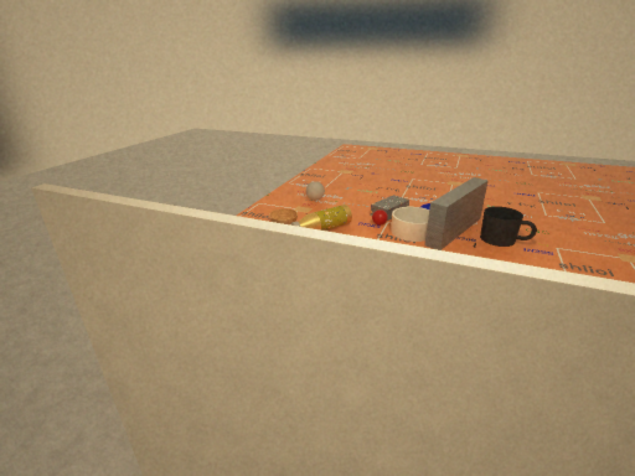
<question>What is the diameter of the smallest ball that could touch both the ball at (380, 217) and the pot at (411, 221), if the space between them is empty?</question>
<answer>1.6 cm.</answer>
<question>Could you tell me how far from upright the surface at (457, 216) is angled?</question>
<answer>0°.</answer>
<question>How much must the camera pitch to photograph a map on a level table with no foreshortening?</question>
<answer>63°.</answer>
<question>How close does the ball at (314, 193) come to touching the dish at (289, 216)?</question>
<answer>12.3 cm.</answer>
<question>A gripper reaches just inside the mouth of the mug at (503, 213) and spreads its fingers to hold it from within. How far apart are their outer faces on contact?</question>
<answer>7.9 cm.</answer>
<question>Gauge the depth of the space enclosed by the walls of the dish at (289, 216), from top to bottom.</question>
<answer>2.0 cm.</answer>
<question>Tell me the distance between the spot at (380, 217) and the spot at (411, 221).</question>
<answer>8.8 cm.</answer>
